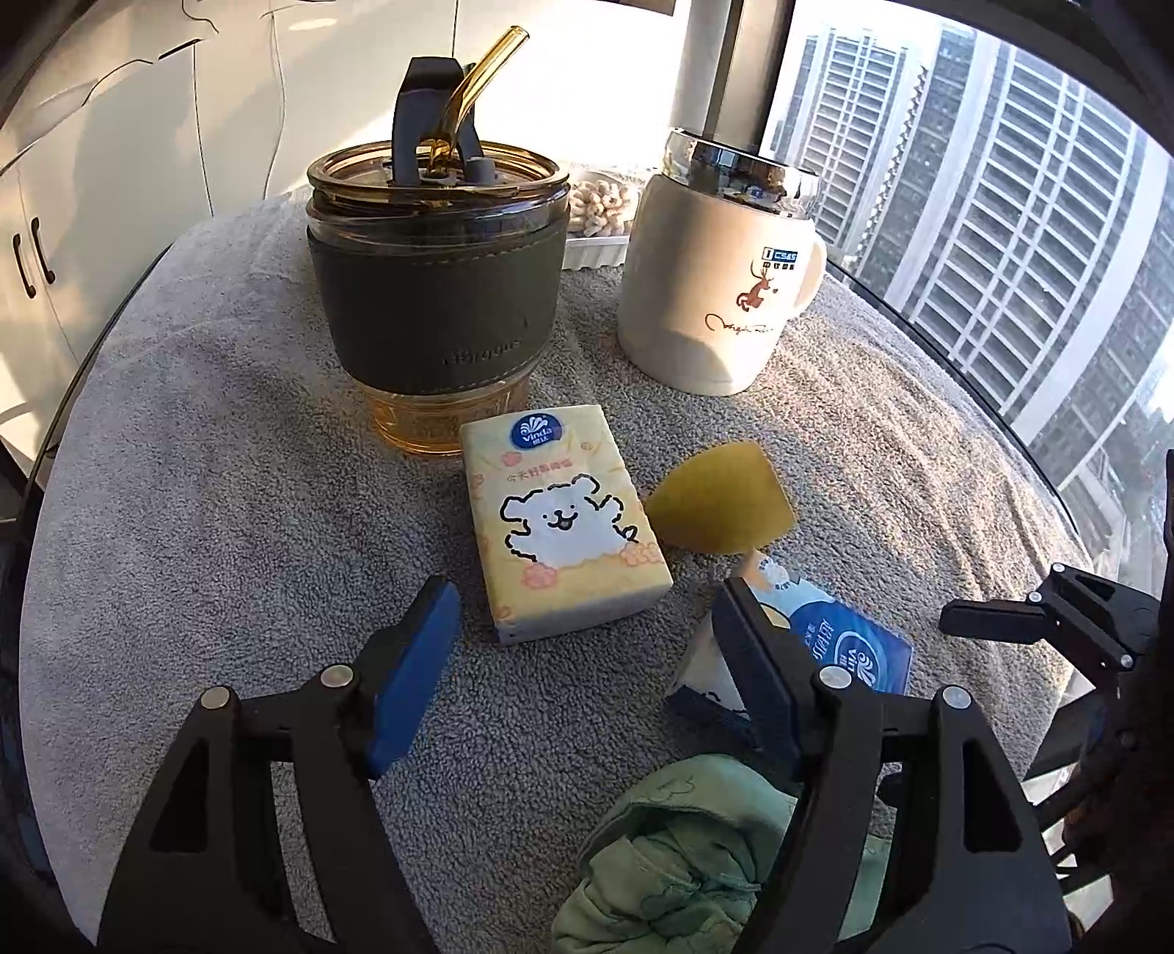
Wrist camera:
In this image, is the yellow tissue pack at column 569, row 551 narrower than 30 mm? Nope
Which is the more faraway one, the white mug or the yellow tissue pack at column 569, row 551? white mug
